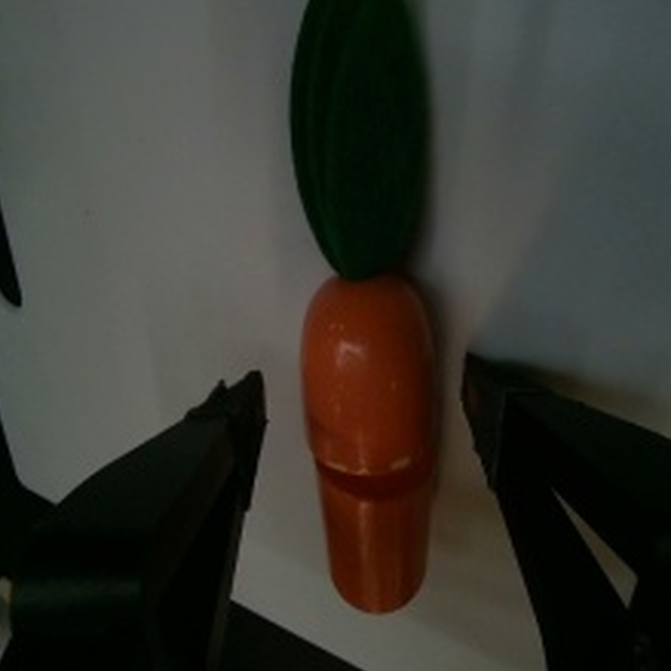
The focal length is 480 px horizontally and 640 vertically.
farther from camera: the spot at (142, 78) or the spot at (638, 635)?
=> The spot at (142, 78).
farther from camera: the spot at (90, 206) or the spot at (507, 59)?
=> The spot at (90, 206).
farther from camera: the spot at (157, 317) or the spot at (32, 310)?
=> The spot at (32, 310).
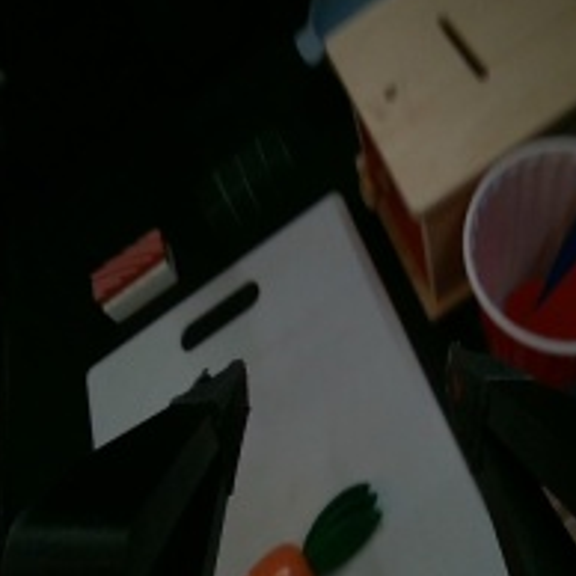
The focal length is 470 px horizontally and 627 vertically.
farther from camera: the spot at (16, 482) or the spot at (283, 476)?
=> The spot at (16, 482).
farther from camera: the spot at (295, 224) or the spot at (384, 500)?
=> The spot at (295, 224).
